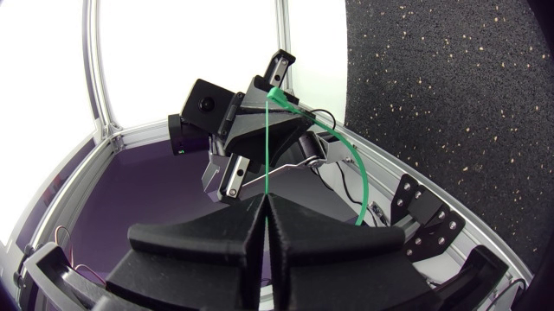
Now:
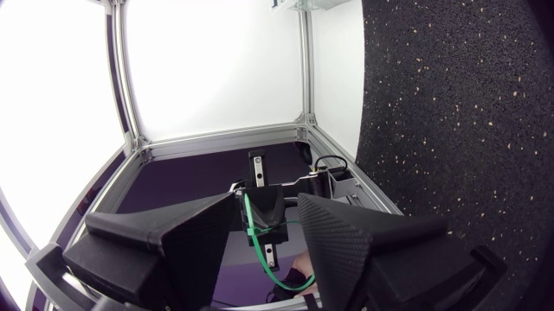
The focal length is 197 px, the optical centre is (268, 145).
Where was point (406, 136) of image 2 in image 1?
[399, 80]
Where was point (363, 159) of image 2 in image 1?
[352, 119]
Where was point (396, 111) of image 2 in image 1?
[385, 60]
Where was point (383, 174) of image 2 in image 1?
[379, 127]
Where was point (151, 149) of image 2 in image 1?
[122, 136]
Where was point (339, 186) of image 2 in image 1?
[331, 149]
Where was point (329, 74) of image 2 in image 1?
[308, 44]
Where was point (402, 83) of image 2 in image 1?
[389, 31]
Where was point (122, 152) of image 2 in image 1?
[91, 139]
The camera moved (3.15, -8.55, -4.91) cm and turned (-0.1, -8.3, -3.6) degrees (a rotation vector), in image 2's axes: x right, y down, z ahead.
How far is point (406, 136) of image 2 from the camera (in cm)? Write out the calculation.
Same point in image 1: (399, 80)
Lens distortion: too large to triangulate
Estimated depth ≈ 30.0 cm
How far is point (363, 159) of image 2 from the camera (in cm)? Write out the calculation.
Same point in image 1: (352, 119)
Lens distortion: too large to triangulate
Estimated depth ≈ 46.3 cm
